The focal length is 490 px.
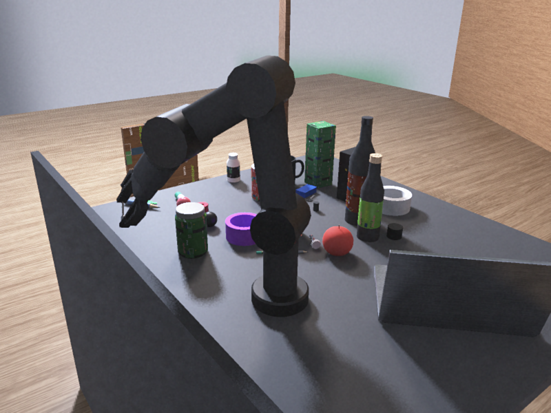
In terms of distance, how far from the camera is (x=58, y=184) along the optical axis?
44.14 inches

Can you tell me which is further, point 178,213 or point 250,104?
point 178,213

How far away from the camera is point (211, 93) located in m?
0.856

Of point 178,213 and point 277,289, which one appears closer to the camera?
point 277,289

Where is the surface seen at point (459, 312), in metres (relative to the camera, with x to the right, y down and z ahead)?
(0.351, 0.202, 0.932)

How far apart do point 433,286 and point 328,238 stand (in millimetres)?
342

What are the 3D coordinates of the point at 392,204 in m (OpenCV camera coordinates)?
(0.340, -0.005, 1.419)

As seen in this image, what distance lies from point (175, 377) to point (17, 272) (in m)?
1.902

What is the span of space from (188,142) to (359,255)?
22.80 inches

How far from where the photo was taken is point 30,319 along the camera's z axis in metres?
2.010

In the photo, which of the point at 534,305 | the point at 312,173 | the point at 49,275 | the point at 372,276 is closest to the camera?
the point at 534,305

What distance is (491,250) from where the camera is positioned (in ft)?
4.105

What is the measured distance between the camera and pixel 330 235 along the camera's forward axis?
3.905 feet

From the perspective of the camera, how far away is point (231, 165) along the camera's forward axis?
1.628 m

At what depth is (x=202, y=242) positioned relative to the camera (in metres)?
1.188

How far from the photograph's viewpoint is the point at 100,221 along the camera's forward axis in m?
0.948

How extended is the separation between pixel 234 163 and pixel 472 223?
764 mm
